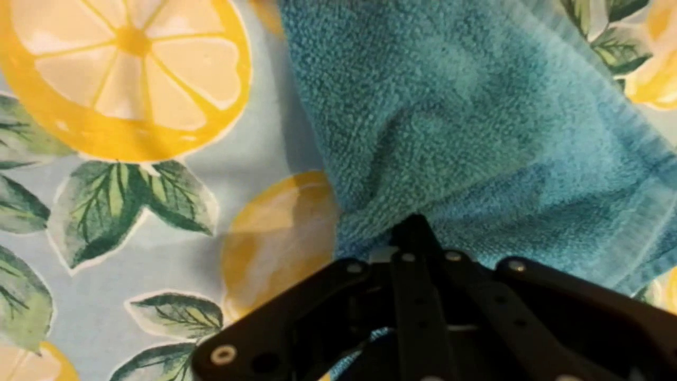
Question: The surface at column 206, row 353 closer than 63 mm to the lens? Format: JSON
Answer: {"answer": false}

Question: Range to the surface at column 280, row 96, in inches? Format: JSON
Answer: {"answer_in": 5.8}

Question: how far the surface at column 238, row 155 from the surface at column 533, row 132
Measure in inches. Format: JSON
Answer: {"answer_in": 4.8}

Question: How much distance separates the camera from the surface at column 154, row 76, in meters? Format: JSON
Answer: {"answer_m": 0.135}

